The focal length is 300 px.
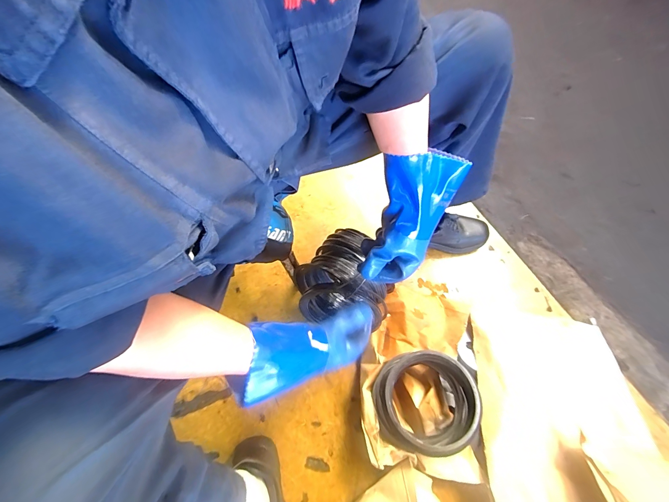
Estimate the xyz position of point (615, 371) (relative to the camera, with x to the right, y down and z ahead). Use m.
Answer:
(0.623, 0.267, 0.670)

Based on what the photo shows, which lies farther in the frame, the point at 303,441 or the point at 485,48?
the point at 303,441

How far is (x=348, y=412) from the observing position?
25.50 inches

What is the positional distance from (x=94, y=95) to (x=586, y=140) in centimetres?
119.8

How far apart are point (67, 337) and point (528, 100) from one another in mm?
1269

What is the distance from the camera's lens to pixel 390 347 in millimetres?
696

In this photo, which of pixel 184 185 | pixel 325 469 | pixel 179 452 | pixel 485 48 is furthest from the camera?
pixel 325 469

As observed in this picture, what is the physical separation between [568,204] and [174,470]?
1041 millimetres

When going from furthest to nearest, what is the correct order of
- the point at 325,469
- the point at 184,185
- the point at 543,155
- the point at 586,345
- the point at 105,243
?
the point at 543,155 → the point at 586,345 → the point at 325,469 → the point at 184,185 → the point at 105,243

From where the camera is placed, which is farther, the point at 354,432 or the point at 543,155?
the point at 543,155

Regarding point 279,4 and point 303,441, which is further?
point 303,441

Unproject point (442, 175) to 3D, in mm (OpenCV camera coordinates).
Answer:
(148, -103, 415)

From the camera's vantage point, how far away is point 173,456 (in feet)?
1.037

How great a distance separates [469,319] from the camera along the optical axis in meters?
0.699

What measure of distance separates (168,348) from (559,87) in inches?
51.48

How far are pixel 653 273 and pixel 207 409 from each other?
47.03 inches

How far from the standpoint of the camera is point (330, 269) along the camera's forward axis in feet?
2.036

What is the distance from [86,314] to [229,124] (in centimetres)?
14.0

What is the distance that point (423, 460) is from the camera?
591 millimetres

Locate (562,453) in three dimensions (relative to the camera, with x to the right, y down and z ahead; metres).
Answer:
(0.421, 0.375, 0.559)

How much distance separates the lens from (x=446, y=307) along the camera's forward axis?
72.4 cm

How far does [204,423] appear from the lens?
2.053 ft

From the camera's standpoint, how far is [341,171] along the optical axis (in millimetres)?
843
